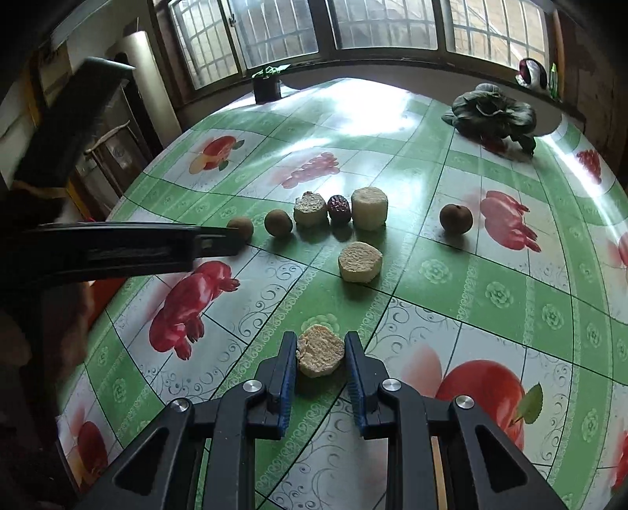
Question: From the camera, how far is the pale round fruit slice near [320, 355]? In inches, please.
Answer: 4.4

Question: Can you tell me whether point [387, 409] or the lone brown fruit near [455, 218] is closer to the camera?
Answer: point [387, 409]

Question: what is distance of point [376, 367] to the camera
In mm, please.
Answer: 90

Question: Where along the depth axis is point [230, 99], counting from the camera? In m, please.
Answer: 1.247

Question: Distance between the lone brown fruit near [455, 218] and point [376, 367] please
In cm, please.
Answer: 12.6

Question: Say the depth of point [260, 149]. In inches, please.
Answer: 12.6

